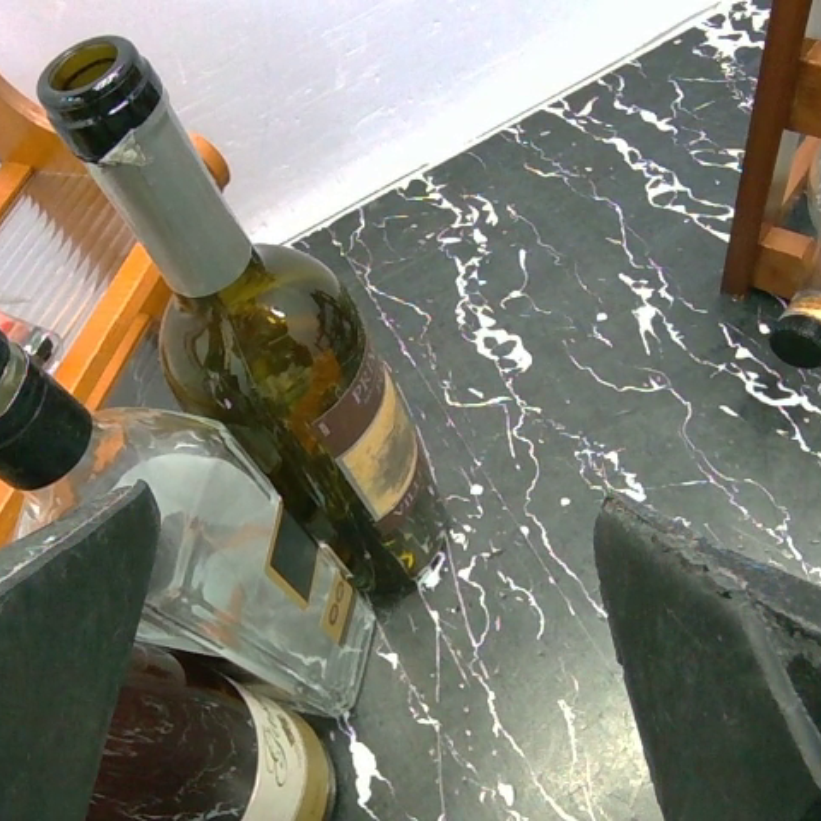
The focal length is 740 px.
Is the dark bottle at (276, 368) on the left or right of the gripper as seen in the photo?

left

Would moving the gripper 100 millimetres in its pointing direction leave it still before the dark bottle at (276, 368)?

nope

